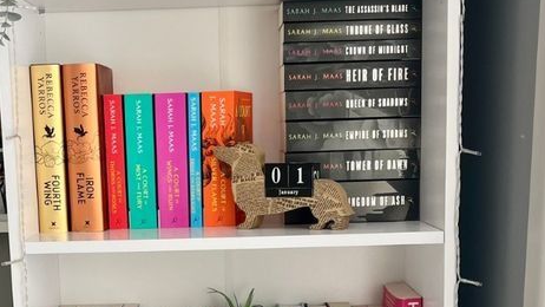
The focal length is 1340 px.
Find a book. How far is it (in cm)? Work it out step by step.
Position in the image: (85, 143)
Opposite edges: (83, 65), (87, 230)
Size in the image = √((87 - 83)² + (230 - 65)²) = 165 px
Actual size ≈ 24.1 cm
Depth = focal length × actual size / size in the image = 1340 × 24.1 / 165 = 195.7 cm
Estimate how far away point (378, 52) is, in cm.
194.1
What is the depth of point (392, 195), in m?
1.966
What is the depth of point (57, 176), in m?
1.943
